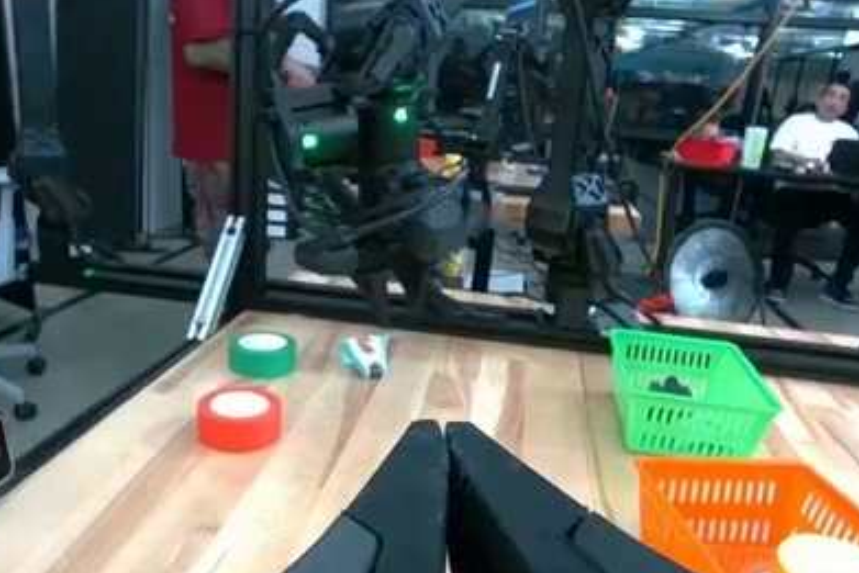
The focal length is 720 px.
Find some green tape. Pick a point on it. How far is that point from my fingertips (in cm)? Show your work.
Where the fingertips would meet: pixel (456, 465), depth ≈ 10.9 cm
Green tape: pixel (258, 350), depth ≈ 63.7 cm
Forward = object depth − fingertip depth = 63.7 − 10.9 = 52.8 cm
Right of the fingertips ≈ -12.4 cm
Down from the fingertips ≈ -1.2 cm
Total distance = √(forward² + right² + down²) = √(52.8² + (-12.4)² + (-1.2)²) = 54.2 cm
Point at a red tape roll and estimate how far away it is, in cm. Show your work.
Pixel: (240, 409)
Opposite edges: (198, 419), (282, 419)
Size in pixels = 282 − 198 = 84 px
Real size ≈ 5.9 cm
Depth = focal length × real size ÷ size in pixels = 720 × 5.9 ÷ 84 = 50.6 cm
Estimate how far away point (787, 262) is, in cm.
357.1
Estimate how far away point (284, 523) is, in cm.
43.6
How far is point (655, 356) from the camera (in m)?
0.655
